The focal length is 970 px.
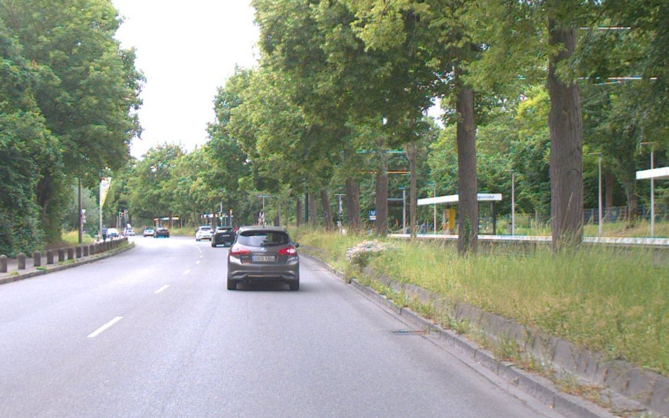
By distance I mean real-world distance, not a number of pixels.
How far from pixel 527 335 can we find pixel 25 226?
38.6 m

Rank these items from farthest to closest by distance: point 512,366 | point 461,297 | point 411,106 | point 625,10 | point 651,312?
point 411,106, point 461,297, point 625,10, point 512,366, point 651,312

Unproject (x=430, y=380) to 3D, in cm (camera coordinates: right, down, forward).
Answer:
(99, 169, 1006)

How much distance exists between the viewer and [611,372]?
859cm

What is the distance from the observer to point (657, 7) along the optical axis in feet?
39.6

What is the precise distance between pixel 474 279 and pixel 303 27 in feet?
30.9

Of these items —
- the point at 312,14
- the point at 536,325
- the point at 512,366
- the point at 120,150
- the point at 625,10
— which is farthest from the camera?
the point at 120,150

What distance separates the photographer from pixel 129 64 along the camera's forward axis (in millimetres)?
62160

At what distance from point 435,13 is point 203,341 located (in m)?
11.3

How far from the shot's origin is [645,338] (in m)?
8.28

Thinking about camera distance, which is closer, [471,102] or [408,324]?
[408,324]

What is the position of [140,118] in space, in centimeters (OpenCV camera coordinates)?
(-1199, -534, 5916)

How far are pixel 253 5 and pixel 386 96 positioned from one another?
4.01 meters

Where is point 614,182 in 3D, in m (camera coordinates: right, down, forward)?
(18.44, -1.64, 65.13)

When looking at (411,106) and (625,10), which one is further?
(411,106)

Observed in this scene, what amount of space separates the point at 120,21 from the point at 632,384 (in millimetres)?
55785

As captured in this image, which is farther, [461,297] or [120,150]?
[120,150]

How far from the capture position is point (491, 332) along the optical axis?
11675mm

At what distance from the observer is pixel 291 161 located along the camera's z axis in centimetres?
4092

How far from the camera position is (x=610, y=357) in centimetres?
868

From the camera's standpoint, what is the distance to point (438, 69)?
23.8m

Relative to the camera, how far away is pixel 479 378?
10.2 meters

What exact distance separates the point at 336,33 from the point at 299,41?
1.07 metres
